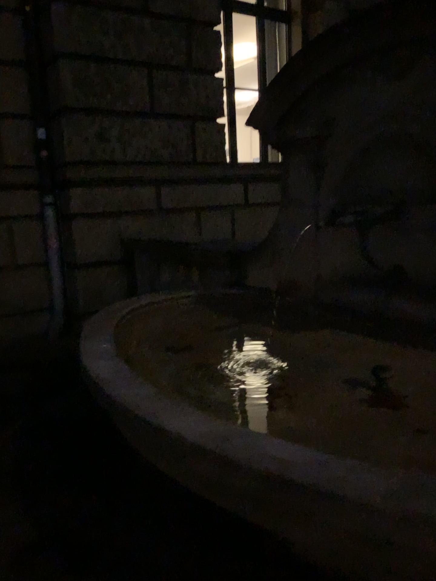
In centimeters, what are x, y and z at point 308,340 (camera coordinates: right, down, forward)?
(56, 34, 294)

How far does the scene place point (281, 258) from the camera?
10.1 ft

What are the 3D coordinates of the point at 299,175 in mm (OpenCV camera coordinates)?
(480, -635, 2818)

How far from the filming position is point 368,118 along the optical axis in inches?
95.9

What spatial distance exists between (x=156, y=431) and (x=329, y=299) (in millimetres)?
1554

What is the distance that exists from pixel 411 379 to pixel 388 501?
5.35 feet

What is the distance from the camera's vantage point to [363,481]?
1096 millimetres

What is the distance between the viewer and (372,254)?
8.50 ft

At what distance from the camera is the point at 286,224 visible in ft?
9.80

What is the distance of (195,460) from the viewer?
4.59ft

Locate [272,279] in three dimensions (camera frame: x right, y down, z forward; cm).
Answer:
(36, -3, 316)

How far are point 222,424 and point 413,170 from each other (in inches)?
64.7

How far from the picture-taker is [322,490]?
1105 millimetres

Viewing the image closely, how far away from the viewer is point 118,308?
2920mm

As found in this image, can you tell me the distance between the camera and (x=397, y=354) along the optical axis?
8.35 feet

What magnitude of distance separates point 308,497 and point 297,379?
1.92 metres

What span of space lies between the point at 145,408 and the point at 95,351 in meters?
0.60
